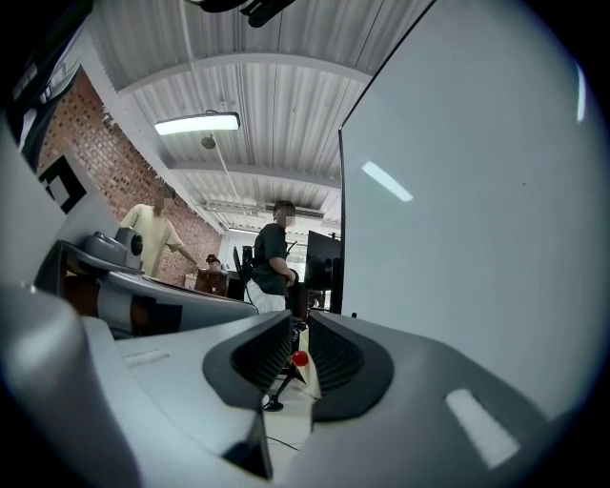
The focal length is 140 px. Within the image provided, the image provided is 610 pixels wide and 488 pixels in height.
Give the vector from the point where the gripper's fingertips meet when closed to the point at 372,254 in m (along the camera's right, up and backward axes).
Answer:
(0.142, 0.026, -0.167)

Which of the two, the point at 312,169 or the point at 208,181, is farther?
the point at 208,181

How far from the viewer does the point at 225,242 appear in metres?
4.159

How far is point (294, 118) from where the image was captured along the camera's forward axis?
4.736 feet

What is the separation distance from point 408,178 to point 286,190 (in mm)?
2915

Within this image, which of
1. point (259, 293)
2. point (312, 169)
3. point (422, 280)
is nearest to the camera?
point (422, 280)

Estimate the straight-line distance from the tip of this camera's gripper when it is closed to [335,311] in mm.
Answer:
278

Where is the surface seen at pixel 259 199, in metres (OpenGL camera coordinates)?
(-1.095, 1.015, -3.322)

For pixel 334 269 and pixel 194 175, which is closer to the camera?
pixel 334 269

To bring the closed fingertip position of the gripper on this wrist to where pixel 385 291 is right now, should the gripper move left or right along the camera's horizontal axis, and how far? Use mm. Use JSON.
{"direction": "right", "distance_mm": 145}

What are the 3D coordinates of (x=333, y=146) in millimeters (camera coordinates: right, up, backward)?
(397, 1351, -1805)

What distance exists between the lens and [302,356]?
0.718 ft

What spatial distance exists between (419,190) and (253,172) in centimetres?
252.2

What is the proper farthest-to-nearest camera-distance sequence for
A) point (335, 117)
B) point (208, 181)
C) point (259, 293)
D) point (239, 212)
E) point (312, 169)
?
1. point (239, 212)
2. point (208, 181)
3. point (312, 169)
4. point (335, 117)
5. point (259, 293)

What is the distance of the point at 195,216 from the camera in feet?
10.482

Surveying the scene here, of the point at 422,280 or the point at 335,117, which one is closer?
the point at 422,280

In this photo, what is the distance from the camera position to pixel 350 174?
40.7 cm

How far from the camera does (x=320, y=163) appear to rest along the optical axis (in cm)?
215.0

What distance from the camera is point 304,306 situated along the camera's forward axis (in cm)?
161.3

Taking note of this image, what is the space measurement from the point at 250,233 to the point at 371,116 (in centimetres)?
437.1

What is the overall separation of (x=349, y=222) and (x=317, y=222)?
10.302 ft

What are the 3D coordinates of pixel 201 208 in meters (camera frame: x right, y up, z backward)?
(-2.722, 0.880, -3.272)

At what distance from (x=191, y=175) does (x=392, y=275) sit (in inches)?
147.19

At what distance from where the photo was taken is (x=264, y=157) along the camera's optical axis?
6.856 feet

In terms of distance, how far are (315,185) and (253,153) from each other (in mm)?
1167

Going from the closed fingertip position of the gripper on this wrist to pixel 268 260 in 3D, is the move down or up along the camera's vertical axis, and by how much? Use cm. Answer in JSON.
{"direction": "down", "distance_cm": 7.4}

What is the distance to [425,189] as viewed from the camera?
0.175 meters
